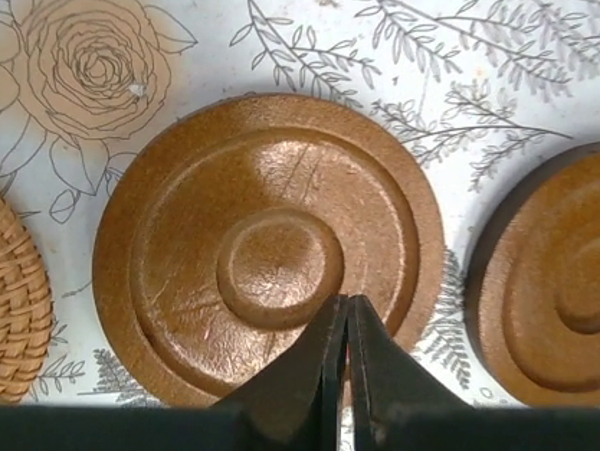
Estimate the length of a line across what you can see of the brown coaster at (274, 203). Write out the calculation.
Actual size ≈ 10.5 cm
Opposite edges: (94, 287), (430, 192)
Size in the image = sqrt((430 - 94)^2 + (287 - 192)^2) = 349 px
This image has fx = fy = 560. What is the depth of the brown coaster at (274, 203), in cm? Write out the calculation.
Distance = focal length * actual size / size in the image = 560 * 10.5 / 349 = 16.8 cm
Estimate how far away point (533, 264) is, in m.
0.203
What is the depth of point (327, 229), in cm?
17.8
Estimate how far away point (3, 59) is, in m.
0.145
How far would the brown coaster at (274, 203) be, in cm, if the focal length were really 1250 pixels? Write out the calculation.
Distance = focal length * actual size / size in the image = 1250 * 10.5 / 349 = 37.6 cm
